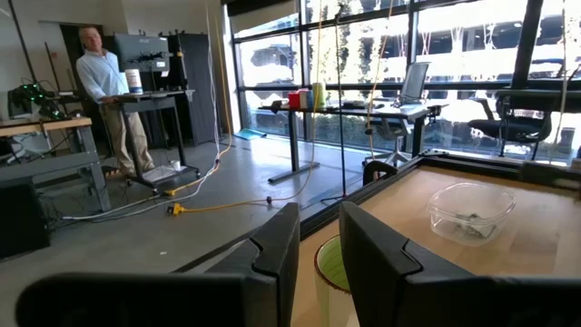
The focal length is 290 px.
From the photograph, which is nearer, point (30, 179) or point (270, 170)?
point (30, 179)

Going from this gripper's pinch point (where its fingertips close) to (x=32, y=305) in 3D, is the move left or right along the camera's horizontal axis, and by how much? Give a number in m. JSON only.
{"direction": "left", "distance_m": 0.043}

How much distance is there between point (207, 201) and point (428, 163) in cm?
233.4

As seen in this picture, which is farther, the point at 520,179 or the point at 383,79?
the point at 383,79

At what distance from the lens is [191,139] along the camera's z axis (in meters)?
4.577

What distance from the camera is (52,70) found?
4761mm

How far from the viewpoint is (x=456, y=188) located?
19.66 inches

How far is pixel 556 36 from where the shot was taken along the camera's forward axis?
7.520ft

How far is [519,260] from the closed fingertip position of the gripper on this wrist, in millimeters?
408

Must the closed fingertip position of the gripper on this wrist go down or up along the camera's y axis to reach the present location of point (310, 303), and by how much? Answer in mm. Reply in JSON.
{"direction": "down", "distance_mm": 138}

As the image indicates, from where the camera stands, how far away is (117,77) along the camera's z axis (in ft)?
9.058

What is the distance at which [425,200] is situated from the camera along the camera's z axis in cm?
56.9

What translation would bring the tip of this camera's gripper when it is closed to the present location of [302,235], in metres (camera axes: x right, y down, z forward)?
(0.005, 0.089, 0.348)

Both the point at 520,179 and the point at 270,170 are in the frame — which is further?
the point at 270,170

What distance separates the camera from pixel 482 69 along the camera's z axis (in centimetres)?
277.9

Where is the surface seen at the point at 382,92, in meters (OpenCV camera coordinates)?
(1.060, -0.877, 3.465)

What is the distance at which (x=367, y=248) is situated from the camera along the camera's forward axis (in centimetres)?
7.6

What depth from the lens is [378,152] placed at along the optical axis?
10.902 ft

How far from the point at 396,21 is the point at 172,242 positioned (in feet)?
10.323

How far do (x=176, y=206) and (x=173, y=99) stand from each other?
1.228m

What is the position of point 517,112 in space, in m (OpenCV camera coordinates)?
(1.719, -0.414, 2.217)

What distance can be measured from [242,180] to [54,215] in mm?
1695

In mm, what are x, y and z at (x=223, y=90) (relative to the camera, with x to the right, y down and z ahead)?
(-1186, -1299, 5015)

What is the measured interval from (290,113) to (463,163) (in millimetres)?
2445

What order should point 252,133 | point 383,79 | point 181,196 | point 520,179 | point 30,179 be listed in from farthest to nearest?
point 252,133 > point 383,79 > point 181,196 > point 30,179 > point 520,179

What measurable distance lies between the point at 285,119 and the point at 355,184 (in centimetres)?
223.0

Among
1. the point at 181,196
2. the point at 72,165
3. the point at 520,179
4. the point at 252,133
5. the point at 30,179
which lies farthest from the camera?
the point at 252,133
